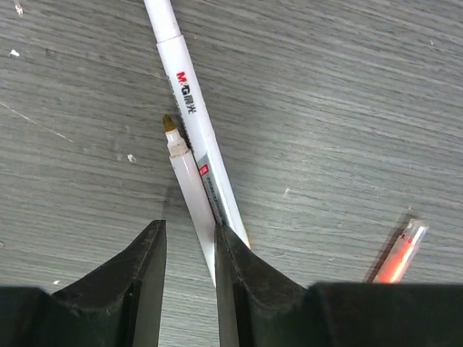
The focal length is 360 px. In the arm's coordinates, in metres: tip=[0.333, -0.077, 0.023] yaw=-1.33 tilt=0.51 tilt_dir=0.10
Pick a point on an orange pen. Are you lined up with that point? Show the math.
Orange pen: pixel (391, 271)
Spot straight below the gripper: (186, 219)
Gap right in the image ≈ 0.098 m
Gap up in the image ≈ -0.027 m
Image right, in the arm's axes = (cos(yaw), sin(yaw)) = (cos(-1.33), sin(-1.33)) = (0.238, -0.971)
Image up, in the arm's axes = (-sin(yaw), cos(yaw)) = (0.971, 0.238)
Move = gap right × image right + gap up × image up = 0.098 × (0.238, -0.971) + (-0.027) × (0.971, 0.238) = (-0.003, -0.102) m
Target = tip + move = (0.333, -0.077) + (-0.003, -0.102) = (0.330, -0.179) m
Distance to move = √((-0.003)² + (-0.102)²) = 0.102 m
Lined up (within 0.02 m)? 0.102 ≥ 0.02, so no
